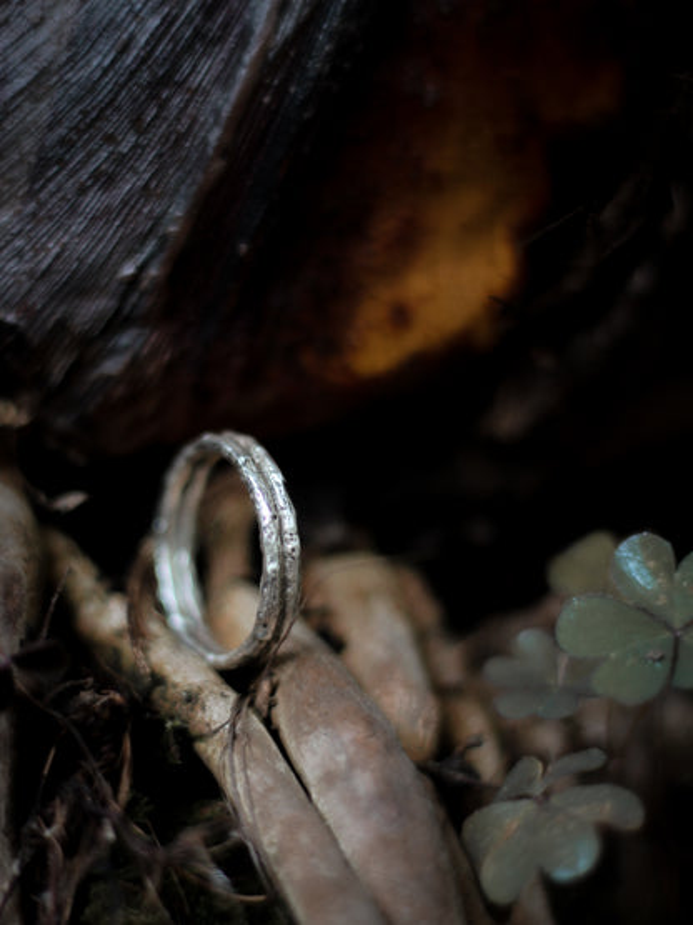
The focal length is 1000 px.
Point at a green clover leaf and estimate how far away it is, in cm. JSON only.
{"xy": [545, 825], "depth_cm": 7.5}
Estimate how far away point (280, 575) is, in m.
0.084
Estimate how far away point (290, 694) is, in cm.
8.8
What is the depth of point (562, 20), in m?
0.097
